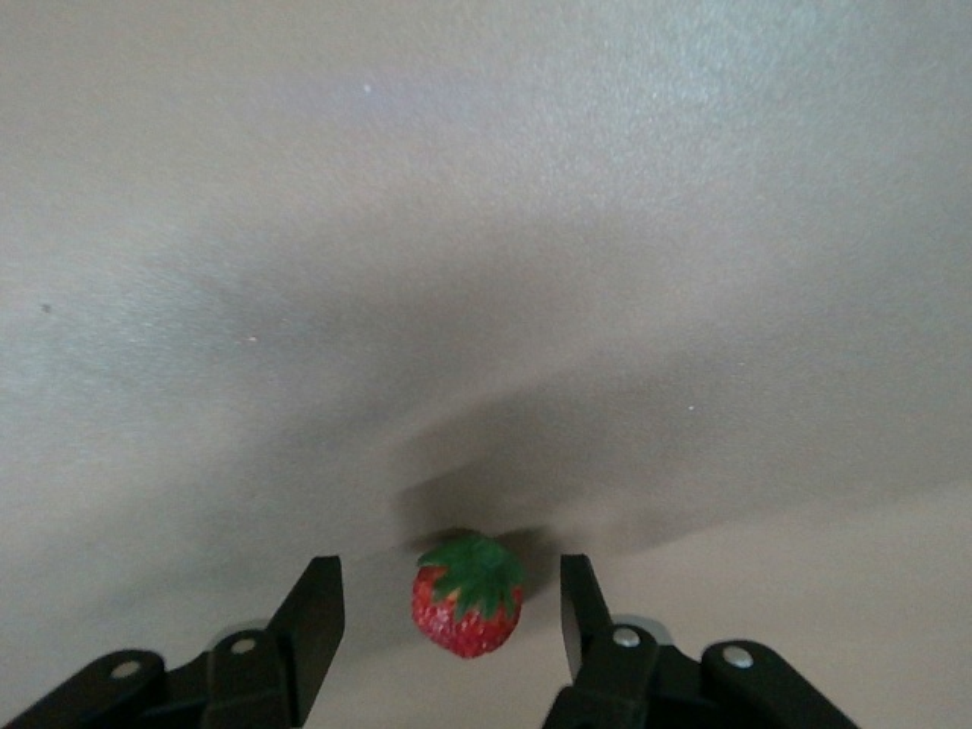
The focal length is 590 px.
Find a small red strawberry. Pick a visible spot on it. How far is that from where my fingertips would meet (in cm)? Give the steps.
Where the fingertips would meet: at (451, 580), depth ~ 16.4 cm
Small red strawberry: at (467, 591), depth ~ 15.4 cm
Ahead = object depth - fingertip depth = 15.4 - 16.4 = -1.0 cm
Right of the fingertips ~ 0.5 cm
Down from the fingertips ~ -0.1 cm
Straight-line distance = sqrt(ahead**2 + right**2 + down**2) = sqrt((-1.0)**2 + 0.5**2 + (-0.1)**2) = 1.1 cm
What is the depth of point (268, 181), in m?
0.152
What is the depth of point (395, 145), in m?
0.148
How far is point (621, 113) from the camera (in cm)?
14.5
